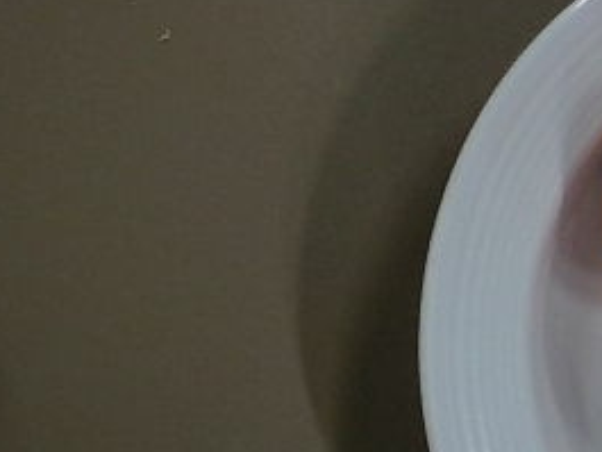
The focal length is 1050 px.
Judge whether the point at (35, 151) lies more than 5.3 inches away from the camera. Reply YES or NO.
YES.
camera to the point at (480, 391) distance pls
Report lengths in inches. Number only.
10.4
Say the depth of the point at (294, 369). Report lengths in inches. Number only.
11.2
